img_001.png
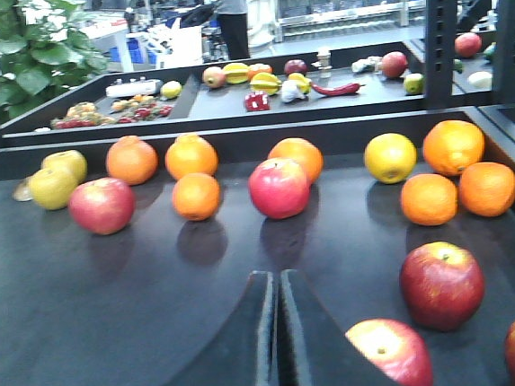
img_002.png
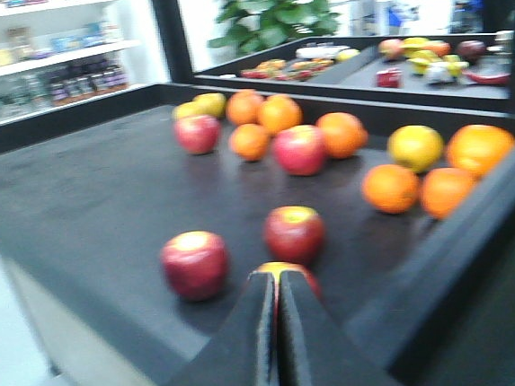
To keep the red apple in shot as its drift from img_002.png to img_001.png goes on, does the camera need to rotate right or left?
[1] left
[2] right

2

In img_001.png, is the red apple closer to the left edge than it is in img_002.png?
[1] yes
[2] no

2

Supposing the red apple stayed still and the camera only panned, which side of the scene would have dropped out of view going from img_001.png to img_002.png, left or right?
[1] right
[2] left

2

